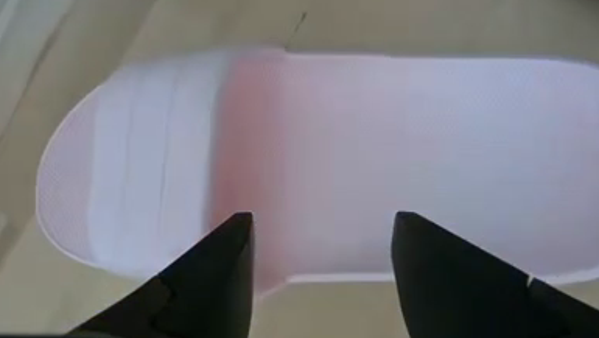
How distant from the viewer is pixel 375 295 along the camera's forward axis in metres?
0.21

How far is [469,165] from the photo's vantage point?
0.18 meters

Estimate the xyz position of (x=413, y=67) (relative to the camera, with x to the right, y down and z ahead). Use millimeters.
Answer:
(40, -36, 182)

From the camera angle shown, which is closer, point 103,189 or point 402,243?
point 402,243

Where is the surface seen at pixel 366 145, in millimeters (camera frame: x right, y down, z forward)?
(24, -9, 186)

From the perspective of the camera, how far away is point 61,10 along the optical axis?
0.27 m

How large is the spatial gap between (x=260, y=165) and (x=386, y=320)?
0.276 feet

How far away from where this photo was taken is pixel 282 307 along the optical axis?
0.23 metres

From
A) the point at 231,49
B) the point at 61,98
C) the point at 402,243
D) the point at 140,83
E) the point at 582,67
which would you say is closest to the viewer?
the point at 402,243

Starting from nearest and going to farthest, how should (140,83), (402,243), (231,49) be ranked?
(402,243)
(140,83)
(231,49)

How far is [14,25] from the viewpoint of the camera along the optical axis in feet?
0.92

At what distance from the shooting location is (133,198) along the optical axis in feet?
0.60

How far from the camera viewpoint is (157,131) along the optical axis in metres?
0.18

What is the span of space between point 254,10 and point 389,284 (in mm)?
136

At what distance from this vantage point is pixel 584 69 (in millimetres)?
169

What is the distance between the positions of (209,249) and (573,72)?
142 mm

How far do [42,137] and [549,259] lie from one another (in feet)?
0.83

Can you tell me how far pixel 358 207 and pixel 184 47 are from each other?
12.2cm

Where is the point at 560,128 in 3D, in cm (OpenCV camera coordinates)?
(8.6, -1.3, 17.1)

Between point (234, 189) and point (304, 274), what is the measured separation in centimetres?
4.3

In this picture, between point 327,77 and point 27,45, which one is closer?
point 327,77

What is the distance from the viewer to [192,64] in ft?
0.60
